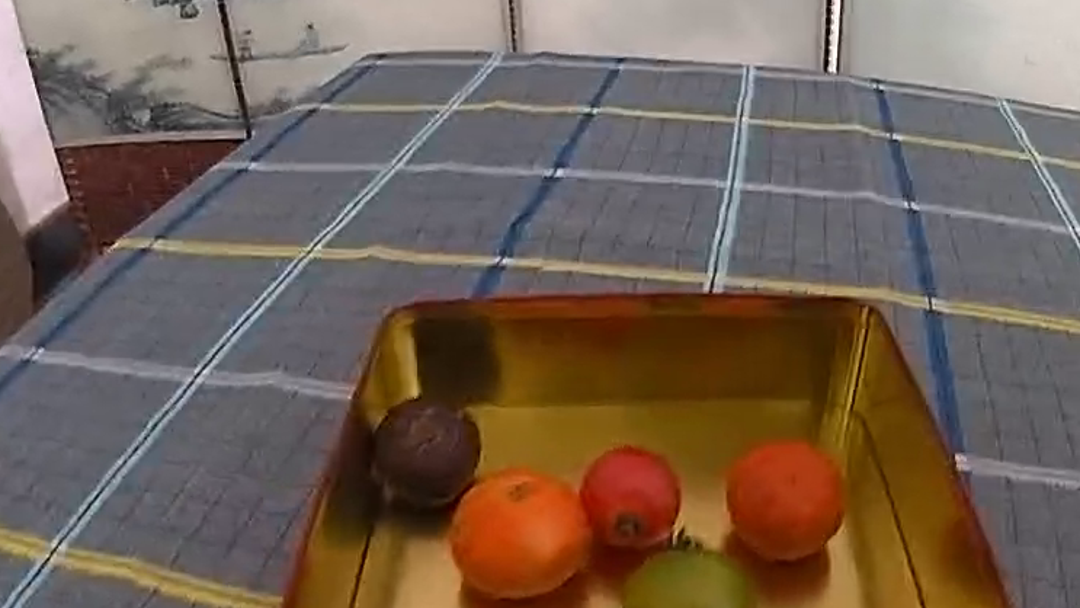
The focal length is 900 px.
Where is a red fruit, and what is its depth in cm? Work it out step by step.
Location: (633, 486)
Endpoints: (630, 447), (630, 549)
Size in pixels = 549 − 447 = 102 px
Real size ≈ 3.1 cm
Depth = focal length × real size ÷ size in pixels = 900 × 3.1 ÷ 102 = 27.4 cm
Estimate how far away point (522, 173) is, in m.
0.513
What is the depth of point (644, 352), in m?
0.318
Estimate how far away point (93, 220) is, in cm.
172.5
